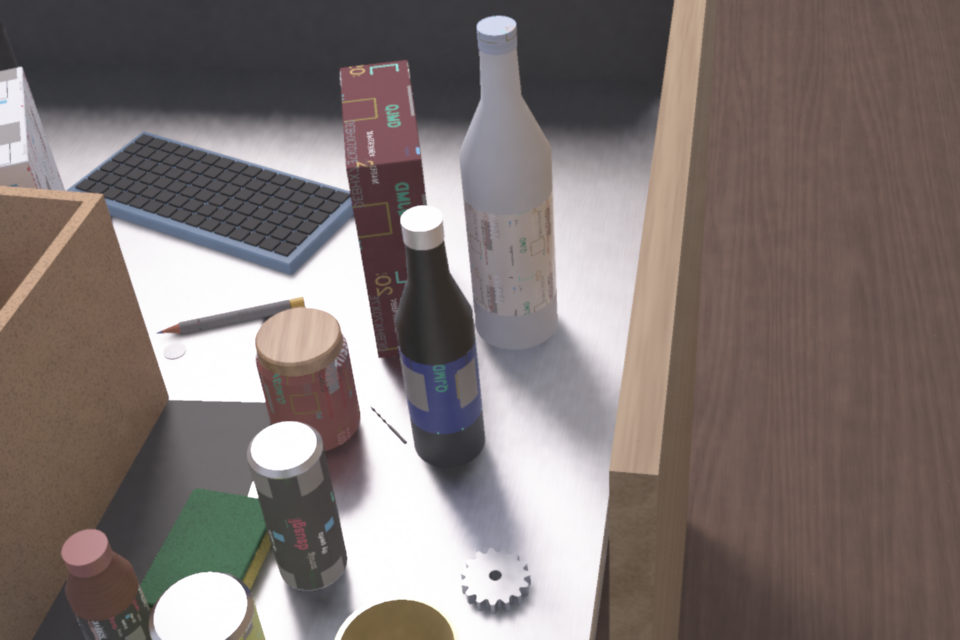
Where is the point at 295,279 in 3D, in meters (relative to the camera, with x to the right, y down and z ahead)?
(-0.180, -0.039, 1.226)

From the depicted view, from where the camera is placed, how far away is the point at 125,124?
1465 mm

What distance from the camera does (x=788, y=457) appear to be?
2066 mm

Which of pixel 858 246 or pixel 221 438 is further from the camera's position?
pixel 858 246

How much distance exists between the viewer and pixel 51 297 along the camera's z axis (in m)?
0.91

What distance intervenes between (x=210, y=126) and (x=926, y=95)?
1.95 meters

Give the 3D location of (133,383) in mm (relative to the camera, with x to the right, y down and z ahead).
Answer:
(-287, 53, 1041)

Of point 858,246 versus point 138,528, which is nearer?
point 138,528

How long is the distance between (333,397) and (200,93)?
0.63 m

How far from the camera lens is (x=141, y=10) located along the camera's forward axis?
151.5 cm

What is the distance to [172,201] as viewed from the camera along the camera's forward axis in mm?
1310

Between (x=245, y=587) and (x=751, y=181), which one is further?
(x=751, y=181)

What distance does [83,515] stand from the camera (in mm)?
981

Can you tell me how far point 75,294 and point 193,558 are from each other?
0.22 meters

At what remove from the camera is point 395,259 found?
41.73 inches

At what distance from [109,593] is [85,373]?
198 mm

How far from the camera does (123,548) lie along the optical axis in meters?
0.98
